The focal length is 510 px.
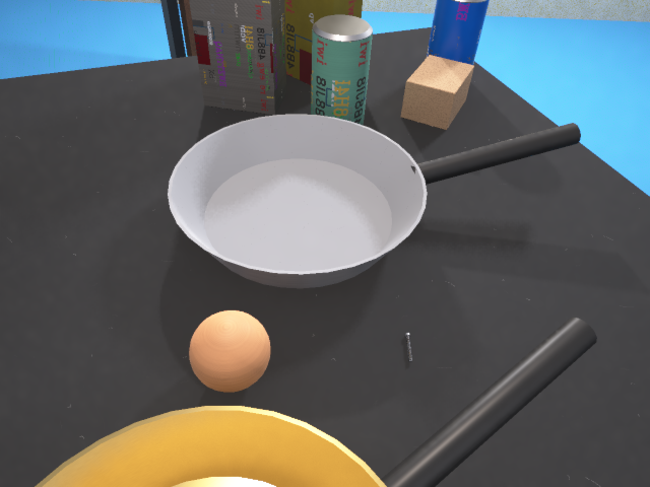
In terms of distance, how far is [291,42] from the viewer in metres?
0.686

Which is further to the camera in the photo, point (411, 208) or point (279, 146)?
point (279, 146)

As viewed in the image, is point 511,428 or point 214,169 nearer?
point 511,428

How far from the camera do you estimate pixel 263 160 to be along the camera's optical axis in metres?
0.563

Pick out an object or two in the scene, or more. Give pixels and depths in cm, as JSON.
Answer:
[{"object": "pan", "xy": [316, 194], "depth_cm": 52.8}, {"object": "box", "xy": [437, 91], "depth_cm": 60.8}, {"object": "ball", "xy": [230, 351], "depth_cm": 33.2}, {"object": "can", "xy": [340, 67], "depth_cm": 55.1}]

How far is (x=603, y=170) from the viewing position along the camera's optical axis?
1.913 ft

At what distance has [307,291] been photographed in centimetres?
43.8

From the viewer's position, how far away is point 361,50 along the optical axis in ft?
1.785

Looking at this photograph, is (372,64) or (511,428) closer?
(511,428)

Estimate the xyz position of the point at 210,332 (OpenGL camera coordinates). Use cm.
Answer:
(-7.6, -5.9, -33.9)

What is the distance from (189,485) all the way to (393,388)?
0.505 ft

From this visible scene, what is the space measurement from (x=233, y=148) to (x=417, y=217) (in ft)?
0.722

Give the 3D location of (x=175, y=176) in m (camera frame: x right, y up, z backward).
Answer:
(-0.141, 0.063, -0.476)

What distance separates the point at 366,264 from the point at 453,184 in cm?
19.5

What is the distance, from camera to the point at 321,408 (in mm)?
361

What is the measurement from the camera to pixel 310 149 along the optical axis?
0.570m

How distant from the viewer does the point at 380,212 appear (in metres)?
0.510

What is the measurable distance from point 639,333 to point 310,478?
0.299 m
